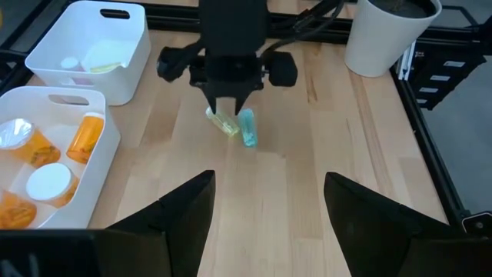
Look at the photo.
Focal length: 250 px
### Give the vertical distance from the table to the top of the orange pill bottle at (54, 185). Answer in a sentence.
Measured up from the table, the highest point of the orange pill bottle at (54, 185) is at 2.7 in.

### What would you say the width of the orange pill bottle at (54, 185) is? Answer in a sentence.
The span of the orange pill bottle at (54, 185) from edge to edge is 2.0 in.

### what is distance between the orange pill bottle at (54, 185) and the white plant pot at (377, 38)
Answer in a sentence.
The estimated distance from the white plant pot at (377, 38) to the orange pill bottle at (54, 185) is 21.2 in.

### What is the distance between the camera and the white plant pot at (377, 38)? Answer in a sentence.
The distance from the camera to the white plant pot at (377, 38) is 17.5 in.

